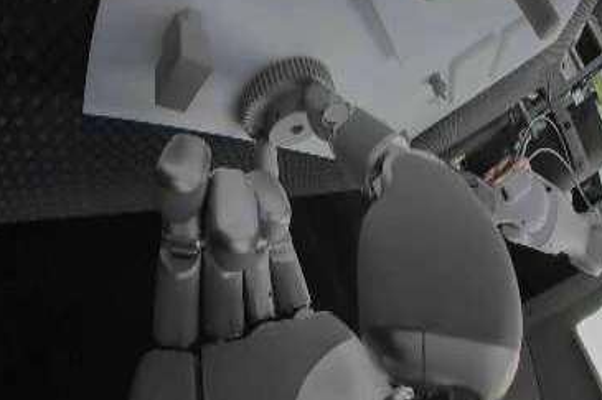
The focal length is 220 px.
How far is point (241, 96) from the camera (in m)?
0.120
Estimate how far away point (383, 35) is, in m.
0.118
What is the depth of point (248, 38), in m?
0.088
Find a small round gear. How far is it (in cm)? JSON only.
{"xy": [279, 81], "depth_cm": 11.0}
